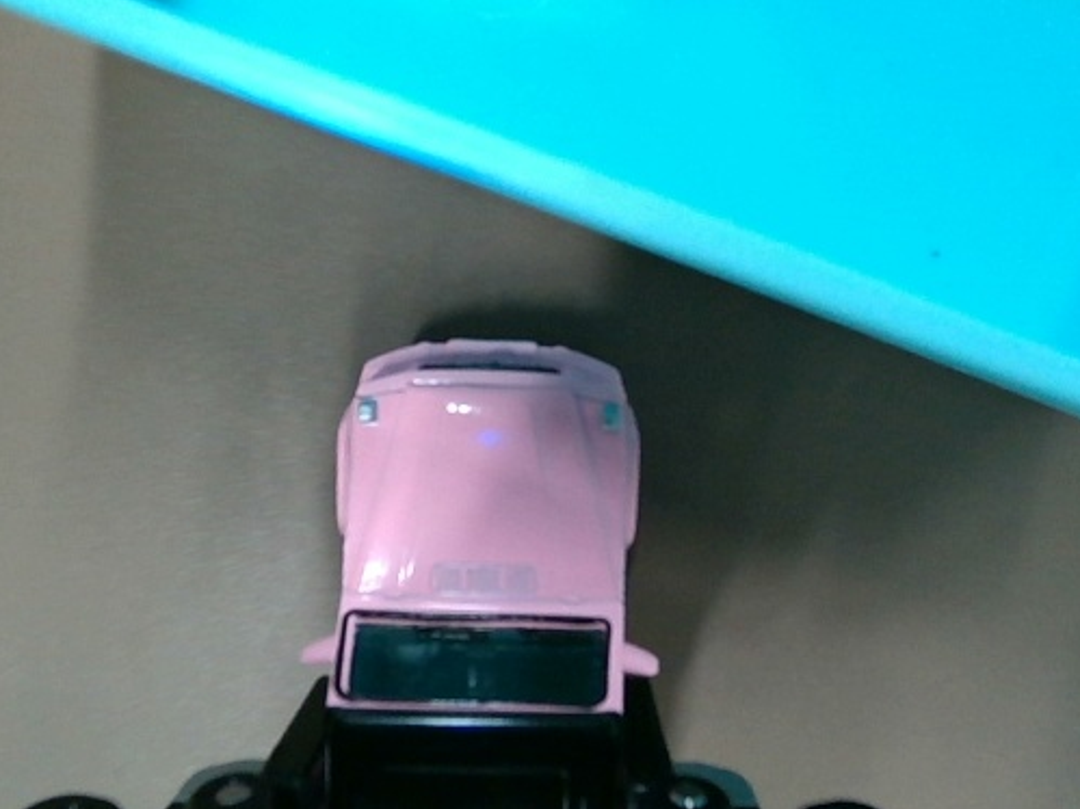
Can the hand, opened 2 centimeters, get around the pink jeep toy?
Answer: no
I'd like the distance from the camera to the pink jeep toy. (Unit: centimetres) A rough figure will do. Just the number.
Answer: 14
